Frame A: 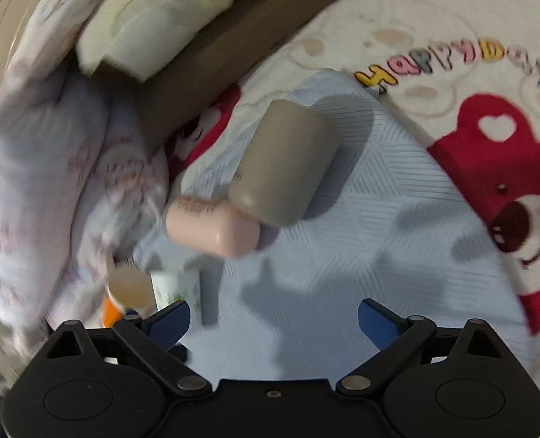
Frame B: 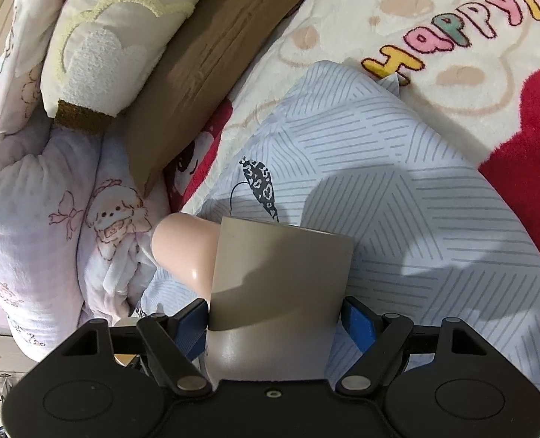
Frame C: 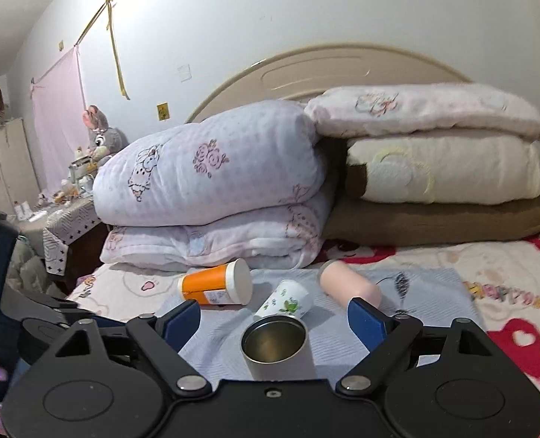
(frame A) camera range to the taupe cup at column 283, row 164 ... 22.7 centimeters
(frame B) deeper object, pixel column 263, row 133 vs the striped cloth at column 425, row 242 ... pixel column 263, row 133
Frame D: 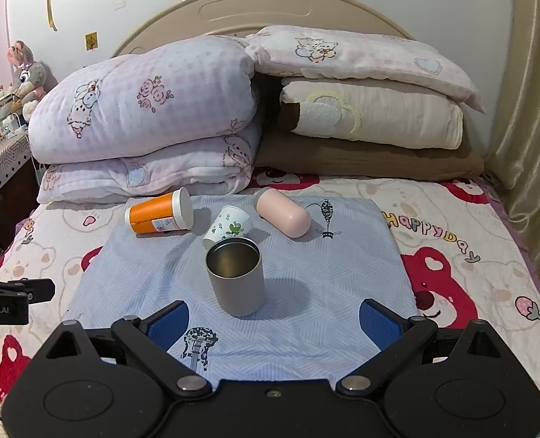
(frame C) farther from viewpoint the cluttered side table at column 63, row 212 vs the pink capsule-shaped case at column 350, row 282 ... the cluttered side table
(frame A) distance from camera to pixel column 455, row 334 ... 7.6 centimeters
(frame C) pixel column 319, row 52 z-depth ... 85.1 centimeters
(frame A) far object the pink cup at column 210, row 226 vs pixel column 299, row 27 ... pixel column 299, row 27
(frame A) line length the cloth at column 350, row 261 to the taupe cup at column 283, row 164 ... 10.6 centimeters
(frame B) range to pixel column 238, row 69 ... 29.8 centimeters
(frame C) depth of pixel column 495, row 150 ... 43.3 centimeters
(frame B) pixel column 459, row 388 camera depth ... 4.4 centimeters
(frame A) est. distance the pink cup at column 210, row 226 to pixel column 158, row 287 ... 10.8 centimeters
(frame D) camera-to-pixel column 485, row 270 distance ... 46.2 centimeters
